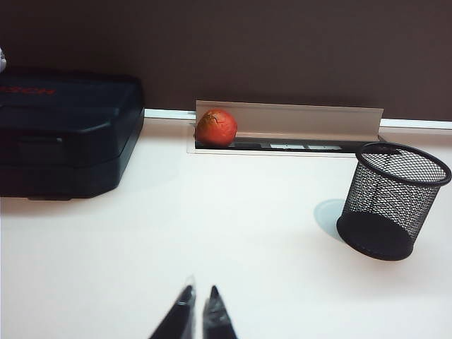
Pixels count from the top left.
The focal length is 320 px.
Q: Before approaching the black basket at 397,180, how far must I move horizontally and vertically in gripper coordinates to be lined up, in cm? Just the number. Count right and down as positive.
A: (15.9, 7.2)
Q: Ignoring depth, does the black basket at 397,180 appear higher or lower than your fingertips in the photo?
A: higher
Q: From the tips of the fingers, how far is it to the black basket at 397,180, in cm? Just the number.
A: 25.8
